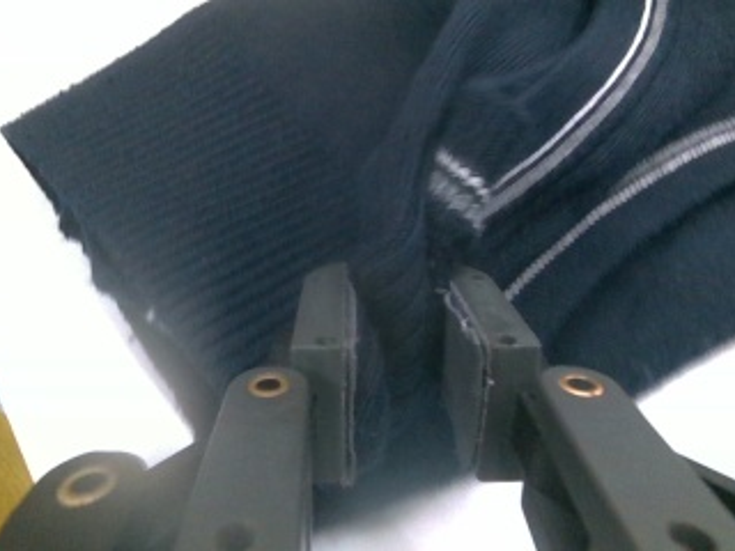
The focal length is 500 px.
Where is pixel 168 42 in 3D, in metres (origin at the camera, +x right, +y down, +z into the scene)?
(-0.070, -0.082, 0.171)

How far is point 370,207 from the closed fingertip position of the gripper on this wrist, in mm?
31

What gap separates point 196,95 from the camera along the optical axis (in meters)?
0.16

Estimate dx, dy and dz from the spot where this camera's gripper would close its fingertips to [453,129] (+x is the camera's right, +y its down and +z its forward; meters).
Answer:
(0.017, -0.042, 0.011)

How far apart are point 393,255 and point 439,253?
0.042 ft

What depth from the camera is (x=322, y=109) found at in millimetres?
163

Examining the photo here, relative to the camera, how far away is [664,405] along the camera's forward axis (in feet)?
0.40

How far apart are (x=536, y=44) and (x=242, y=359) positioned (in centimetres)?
11.6

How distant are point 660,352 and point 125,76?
179 mm

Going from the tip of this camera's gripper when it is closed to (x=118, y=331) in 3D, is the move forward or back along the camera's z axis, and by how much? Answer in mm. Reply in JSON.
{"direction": "forward", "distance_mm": 37}

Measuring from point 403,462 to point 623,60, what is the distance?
0.359 ft

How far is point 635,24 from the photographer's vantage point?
12.2 cm

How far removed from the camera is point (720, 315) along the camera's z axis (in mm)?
111

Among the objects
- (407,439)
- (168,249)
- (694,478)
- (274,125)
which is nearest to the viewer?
(694,478)

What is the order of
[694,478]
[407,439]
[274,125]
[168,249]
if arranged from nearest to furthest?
[694,478] → [407,439] → [168,249] → [274,125]

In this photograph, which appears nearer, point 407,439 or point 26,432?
point 407,439

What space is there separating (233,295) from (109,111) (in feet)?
0.30

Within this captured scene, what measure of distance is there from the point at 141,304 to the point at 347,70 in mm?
101

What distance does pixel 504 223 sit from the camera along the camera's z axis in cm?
11.9

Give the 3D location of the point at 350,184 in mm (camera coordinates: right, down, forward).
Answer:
(-5, -27, 150)

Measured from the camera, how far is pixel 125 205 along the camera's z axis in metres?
0.14

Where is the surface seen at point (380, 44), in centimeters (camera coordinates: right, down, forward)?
(0.4, -7.7, 16.6)

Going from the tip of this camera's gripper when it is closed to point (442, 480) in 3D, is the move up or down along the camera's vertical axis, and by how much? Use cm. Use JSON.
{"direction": "down", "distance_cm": 3.7}

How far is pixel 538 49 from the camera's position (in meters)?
0.14

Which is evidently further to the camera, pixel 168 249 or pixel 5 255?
pixel 5 255

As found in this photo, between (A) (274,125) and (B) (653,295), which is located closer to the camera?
(B) (653,295)

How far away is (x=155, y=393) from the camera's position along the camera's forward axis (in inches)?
4.94
